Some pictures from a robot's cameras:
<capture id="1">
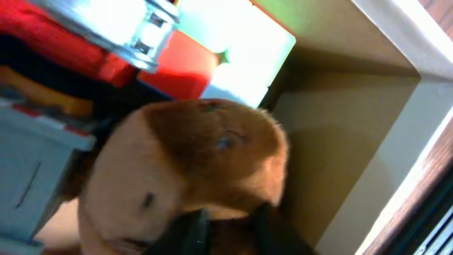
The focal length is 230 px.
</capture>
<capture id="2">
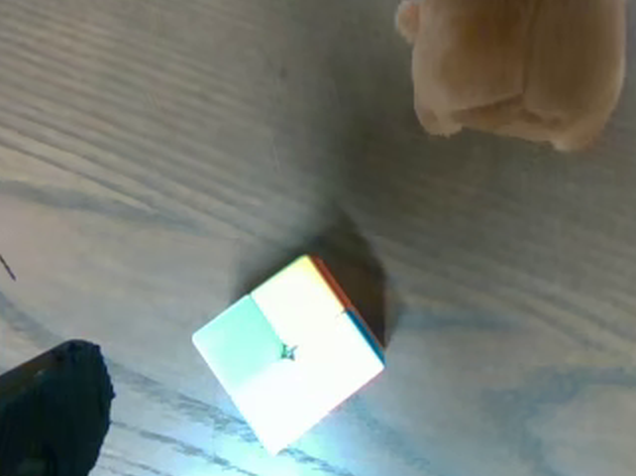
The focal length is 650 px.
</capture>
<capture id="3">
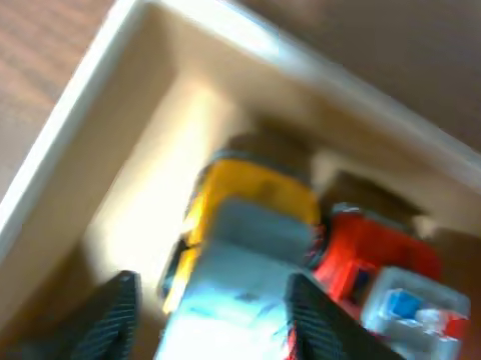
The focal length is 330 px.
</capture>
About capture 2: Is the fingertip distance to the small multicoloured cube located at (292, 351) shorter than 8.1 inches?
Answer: Yes.
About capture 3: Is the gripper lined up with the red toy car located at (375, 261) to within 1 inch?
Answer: No.
